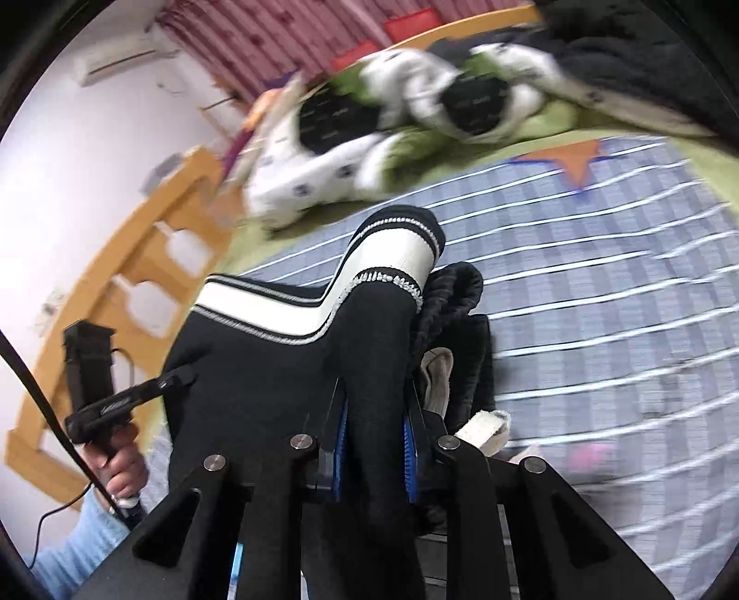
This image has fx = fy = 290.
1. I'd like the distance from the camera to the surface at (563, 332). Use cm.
19.7 centimeters
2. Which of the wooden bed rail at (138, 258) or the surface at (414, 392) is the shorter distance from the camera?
the surface at (414, 392)
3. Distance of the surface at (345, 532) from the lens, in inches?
3.3 inches
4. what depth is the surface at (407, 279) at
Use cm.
12.2 centimeters
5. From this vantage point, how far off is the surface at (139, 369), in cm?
57.9 centimeters
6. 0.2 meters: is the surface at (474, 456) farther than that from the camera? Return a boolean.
false
